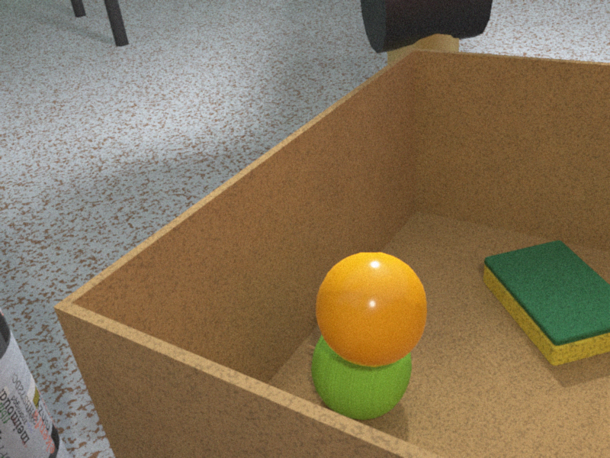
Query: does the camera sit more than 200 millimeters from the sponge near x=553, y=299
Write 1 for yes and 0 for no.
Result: 1
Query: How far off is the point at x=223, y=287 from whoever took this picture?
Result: Maybe 399 millimeters.
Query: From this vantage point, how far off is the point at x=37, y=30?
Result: I'd say 1555 millimeters.
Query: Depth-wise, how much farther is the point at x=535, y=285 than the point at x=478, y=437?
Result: Approximately 82 millimeters.
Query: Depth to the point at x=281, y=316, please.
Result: Around 467 millimeters.
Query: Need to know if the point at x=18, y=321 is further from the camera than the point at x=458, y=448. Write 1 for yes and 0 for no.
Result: 1
